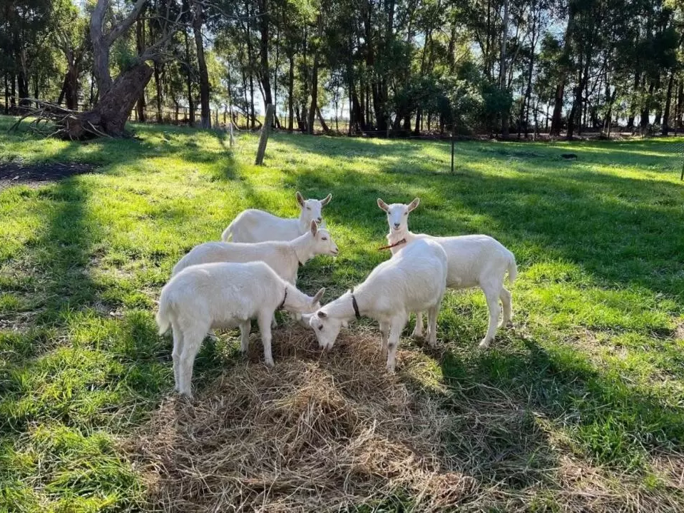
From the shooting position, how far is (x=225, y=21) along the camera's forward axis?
108 ft

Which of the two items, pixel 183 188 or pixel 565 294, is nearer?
pixel 565 294

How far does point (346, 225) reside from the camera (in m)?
8.34

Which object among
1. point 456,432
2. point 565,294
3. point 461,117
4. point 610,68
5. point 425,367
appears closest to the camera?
point 456,432

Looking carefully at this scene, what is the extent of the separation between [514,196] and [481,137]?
83.7ft

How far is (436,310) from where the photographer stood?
15.5ft

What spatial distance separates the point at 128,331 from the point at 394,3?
1406 inches

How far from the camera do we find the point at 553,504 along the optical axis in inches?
115

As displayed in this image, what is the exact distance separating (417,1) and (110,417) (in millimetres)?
38171

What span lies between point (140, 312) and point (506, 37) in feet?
125

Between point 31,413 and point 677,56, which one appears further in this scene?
point 677,56

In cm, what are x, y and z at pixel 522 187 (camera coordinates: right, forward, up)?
(390, 1157, 150)

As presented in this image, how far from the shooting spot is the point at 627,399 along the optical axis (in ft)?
12.6

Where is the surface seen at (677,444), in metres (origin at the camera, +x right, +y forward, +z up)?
(2.17, 3.47, -1.21)

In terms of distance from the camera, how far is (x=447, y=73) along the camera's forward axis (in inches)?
1479

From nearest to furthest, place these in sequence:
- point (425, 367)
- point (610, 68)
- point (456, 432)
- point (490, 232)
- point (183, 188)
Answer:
point (456, 432)
point (425, 367)
point (490, 232)
point (183, 188)
point (610, 68)

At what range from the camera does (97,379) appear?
400cm

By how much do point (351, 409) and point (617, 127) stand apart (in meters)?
51.3

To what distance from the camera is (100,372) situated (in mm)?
4066

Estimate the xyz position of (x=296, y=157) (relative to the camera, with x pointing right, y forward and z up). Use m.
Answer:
(-1.32, 15.36, 2.86)

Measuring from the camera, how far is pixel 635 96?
36.8 m

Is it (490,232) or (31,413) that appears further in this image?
(490,232)

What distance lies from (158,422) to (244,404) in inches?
22.8
